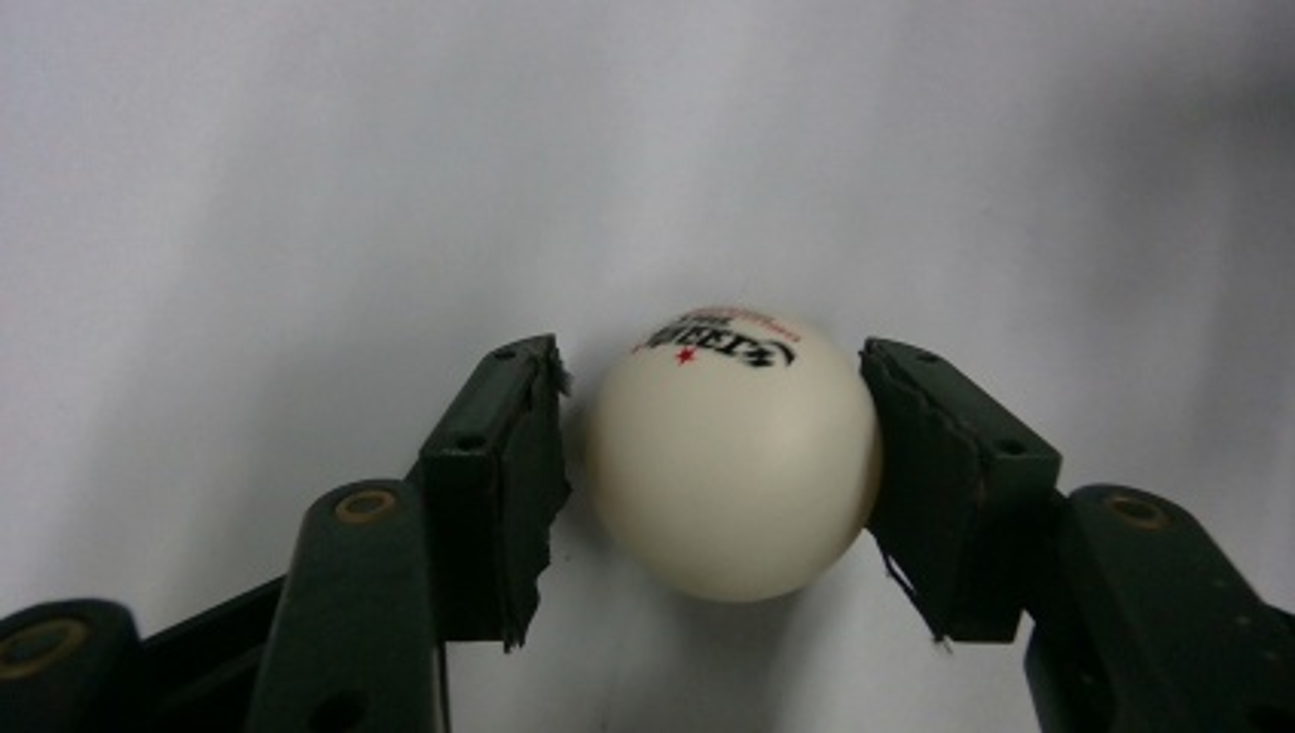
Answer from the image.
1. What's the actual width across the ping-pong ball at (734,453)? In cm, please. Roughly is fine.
About 3 cm.
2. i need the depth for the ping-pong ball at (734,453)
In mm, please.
It's 68 mm away.
